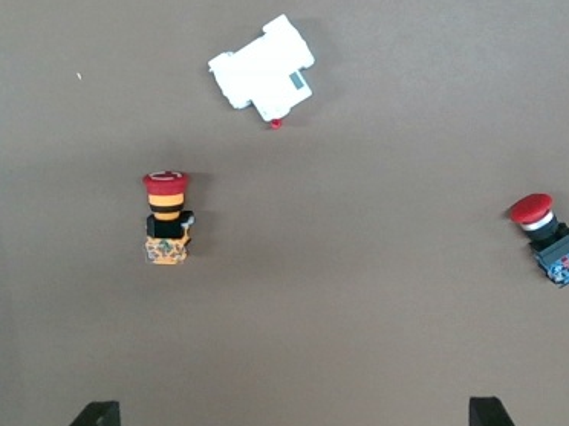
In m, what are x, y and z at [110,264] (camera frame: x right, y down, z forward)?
(-0.158, 0.047, 0.559)

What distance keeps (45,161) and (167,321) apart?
0.18 meters

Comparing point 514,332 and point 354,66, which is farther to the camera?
point 514,332

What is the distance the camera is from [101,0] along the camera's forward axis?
1.673 ft

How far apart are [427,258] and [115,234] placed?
11.19 inches

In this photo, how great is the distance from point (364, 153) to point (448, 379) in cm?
23.0

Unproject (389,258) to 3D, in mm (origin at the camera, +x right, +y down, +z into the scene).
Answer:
(96, 41, 534)

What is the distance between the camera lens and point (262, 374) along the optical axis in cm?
56.9

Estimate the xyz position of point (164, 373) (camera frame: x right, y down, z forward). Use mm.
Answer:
(-113, 152, 577)

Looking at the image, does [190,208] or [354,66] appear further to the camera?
[190,208]

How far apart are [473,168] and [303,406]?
0.28 m

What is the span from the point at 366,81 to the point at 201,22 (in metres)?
0.15

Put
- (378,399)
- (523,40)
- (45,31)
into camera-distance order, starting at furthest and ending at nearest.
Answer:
(378,399) → (45,31) → (523,40)

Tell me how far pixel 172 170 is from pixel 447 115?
247 mm

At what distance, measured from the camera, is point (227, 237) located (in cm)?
54.4

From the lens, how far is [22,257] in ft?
1.85

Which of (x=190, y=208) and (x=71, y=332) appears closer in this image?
(x=190, y=208)

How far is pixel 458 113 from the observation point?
1.646ft

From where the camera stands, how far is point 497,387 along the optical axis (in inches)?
21.69

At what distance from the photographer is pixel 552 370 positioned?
543mm

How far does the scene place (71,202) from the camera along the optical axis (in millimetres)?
550

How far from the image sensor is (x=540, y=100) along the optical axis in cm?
49.2

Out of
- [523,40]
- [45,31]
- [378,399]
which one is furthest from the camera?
[378,399]
